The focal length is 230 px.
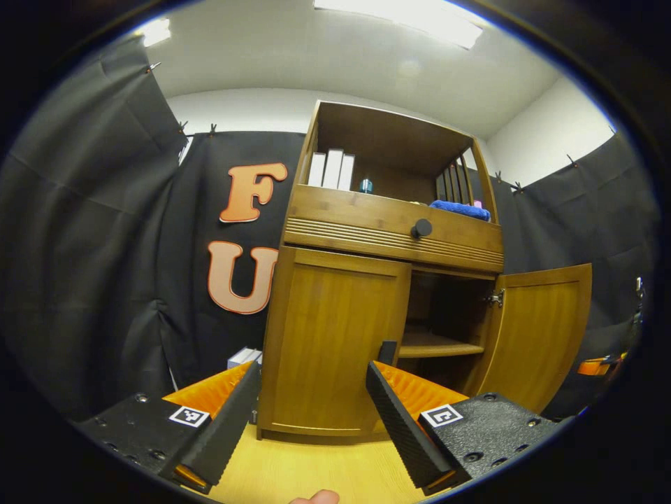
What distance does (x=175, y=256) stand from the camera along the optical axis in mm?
761

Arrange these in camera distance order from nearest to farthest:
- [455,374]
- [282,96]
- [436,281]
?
1. [455,374]
2. [436,281]
3. [282,96]

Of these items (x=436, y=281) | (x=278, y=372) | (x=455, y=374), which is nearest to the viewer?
(x=278, y=372)

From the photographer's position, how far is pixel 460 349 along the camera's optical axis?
1.468 ft

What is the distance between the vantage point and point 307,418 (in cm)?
36.8

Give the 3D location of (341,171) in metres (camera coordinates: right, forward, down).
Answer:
(0.019, 0.561, -0.242)

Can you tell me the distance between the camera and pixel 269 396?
36.4cm

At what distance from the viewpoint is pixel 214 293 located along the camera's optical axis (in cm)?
77.8

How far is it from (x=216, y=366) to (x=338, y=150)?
1.058 meters

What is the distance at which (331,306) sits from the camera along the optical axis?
1.358 ft

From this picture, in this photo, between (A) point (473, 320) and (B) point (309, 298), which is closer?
(B) point (309, 298)

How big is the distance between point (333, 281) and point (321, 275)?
0.026 metres

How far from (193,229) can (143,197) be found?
28.4 cm

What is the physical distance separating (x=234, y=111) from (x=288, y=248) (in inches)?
72.28

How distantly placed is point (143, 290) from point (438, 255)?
1003 millimetres

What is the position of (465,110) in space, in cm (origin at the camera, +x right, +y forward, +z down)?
(133.9, 152.3, -158.4)

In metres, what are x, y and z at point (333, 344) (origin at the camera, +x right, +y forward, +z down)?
(0.000, 0.401, 0.204)

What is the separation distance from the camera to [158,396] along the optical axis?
21.52 inches

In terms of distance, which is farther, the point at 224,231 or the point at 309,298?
the point at 224,231

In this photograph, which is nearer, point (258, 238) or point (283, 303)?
point (283, 303)

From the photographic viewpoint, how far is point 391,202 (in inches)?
18.53

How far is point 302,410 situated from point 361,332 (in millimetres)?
245

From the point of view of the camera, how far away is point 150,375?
0.555 metres
